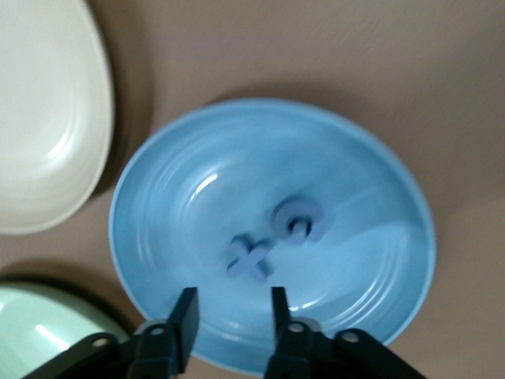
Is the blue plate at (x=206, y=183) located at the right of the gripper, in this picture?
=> Nope
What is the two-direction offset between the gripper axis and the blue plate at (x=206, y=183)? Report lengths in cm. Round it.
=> Left: 2 centimetres, then up: 6 centimetres
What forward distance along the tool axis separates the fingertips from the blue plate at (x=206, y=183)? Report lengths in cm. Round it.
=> About 3 centimetres
